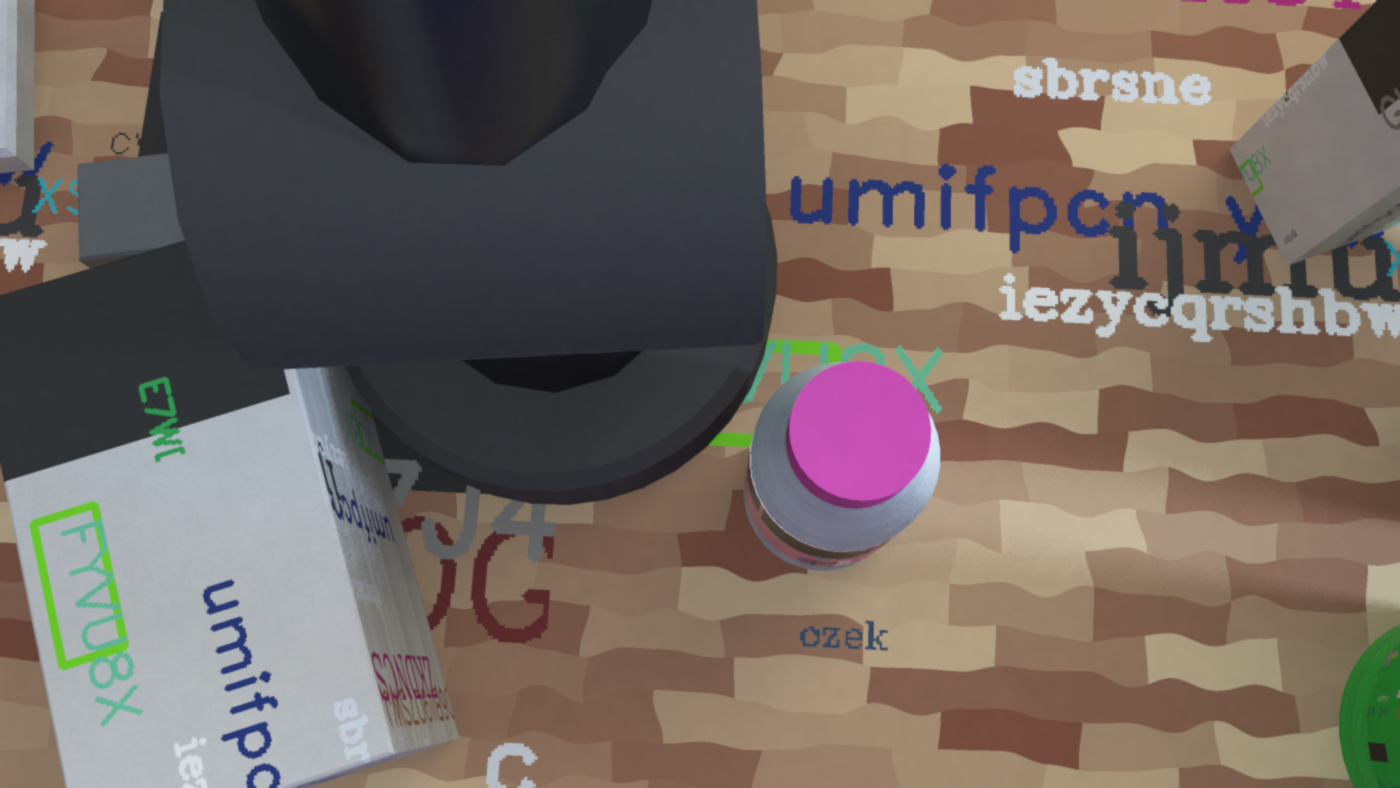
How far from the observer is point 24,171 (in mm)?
378

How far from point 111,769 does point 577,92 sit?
17.7 cm

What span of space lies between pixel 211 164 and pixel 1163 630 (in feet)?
0.885

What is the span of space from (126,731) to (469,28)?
0.175 metres

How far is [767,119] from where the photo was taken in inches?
15.01

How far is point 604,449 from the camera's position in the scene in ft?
1.062

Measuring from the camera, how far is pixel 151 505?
0.281 metres

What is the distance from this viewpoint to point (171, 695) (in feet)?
0.892

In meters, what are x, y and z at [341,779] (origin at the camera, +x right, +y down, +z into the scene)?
(-0.096, 0.103, 0.340)

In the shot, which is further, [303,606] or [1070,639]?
[1070,639]

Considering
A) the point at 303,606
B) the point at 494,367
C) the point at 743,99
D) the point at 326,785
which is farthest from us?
the point at 326,785

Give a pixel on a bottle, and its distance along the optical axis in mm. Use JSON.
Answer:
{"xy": [839, 464], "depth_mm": 266}

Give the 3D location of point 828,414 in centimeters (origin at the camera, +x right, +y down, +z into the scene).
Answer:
(2.7, 0.4, 26.8)

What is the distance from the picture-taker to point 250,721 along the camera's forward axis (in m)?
0.271

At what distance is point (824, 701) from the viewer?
0.344 metres

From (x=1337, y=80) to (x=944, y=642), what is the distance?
0.579 feet

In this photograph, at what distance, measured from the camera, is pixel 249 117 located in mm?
210

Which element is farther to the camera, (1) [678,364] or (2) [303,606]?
(1) [678,364]
